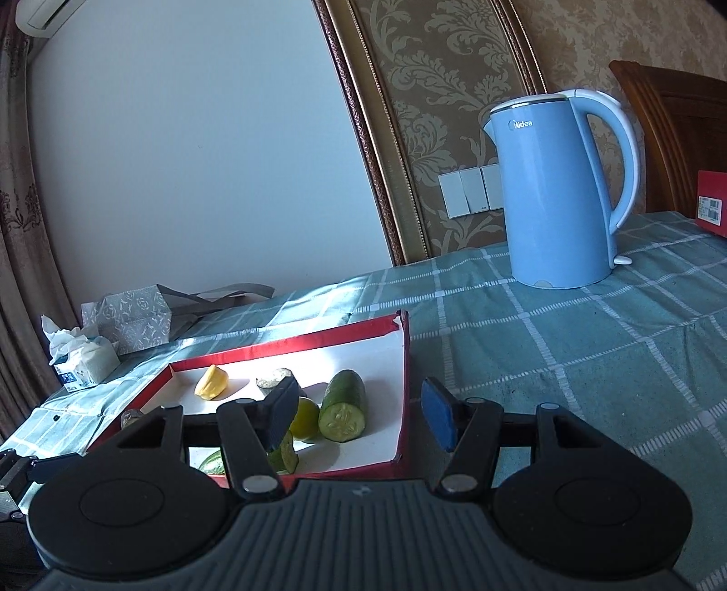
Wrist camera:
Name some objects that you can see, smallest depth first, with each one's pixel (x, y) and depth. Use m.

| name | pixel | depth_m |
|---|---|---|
| green cucumber piece | [213, 464] | 0.197 |
| green cucumber piece | [284, 459] | 0.206 |
| green cucumber piece | [342, 415] | 0.231 |
| yellow fruit piece | [304, 426] | 0.238 |
| blue electric kettle | [561, 223] | 0.337 |
| red and white box | [377, 348] | 0.341 |
| yellow fruit piece | [215, 380] | 0.342 |
| white tissue pack | [82, 359] | 0.476 |
| gray patterned bag | [133, 320] | 0.589 |
| white light switch | [490, 174] | 0.604 |
| white light switch | [471, 179] | 0.614 |
| white light switch | [456, 205] | 0.638 |

